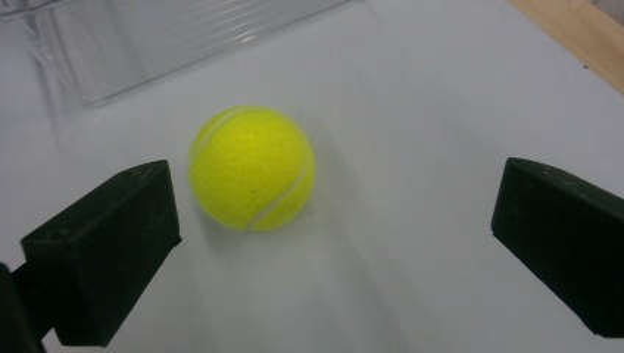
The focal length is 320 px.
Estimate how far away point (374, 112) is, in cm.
23.3
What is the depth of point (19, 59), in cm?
25.3
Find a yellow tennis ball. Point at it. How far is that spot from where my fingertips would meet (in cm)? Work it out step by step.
Where the fingertips would meet: at (336, 194), depth ≈ 11.2 cm
Yellow tennis ball: at (250, 155), depth ≈ 14.8 cm
Ahead = object depth − fingertip depth = 14.8 − 11.2 = 3.6 cm
Right of the fingertips ≈ -3.7 cm
Down from the fingertips ≈ -1.6 cm
Total distance = √(ahead² + right² + down²) = √(3.6² + (-3.7)² + (-1.6)²) = 5.4 cm
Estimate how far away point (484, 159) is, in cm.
21.7
